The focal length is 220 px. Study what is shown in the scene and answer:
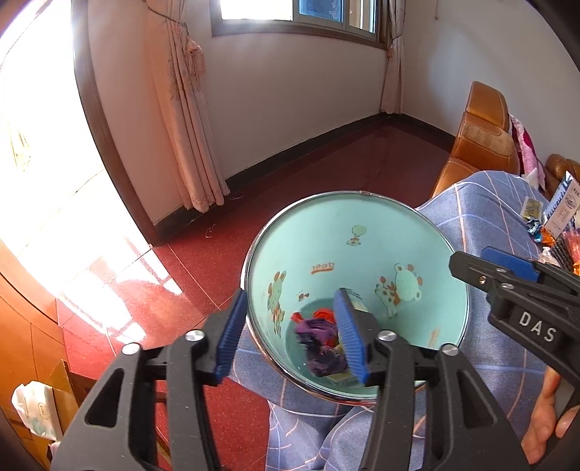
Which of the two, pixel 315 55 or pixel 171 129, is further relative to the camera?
pixel 315 55

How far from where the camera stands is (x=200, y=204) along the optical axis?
36.16 inches

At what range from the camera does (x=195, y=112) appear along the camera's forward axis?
66.7cm

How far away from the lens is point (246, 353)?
13.20 inches

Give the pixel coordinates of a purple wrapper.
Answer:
(321, 347)

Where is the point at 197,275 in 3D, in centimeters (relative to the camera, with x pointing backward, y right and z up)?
(-87.5, -38.9, -15.6)

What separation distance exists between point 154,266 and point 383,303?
0.964m

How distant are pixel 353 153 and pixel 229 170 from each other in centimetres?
99.1

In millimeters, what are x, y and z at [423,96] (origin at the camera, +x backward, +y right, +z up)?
(-1761, 1462, 1558)

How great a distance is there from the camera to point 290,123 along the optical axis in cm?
125.3

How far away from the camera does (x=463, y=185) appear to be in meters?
0.269

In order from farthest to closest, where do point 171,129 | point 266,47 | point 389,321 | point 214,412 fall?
1. point 266,47
2. point 171,129
3. point 214,412
4. point 389,321

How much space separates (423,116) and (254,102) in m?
2.060

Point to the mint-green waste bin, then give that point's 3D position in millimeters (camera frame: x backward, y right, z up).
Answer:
(362, 249), at (-308, 103, -17)

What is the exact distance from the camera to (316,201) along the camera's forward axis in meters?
0.247

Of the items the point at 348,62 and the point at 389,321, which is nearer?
the point at 389,321

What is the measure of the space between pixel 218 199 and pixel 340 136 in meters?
1.263

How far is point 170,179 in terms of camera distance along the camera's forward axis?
33.67 inches

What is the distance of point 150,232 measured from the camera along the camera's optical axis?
91.9cm
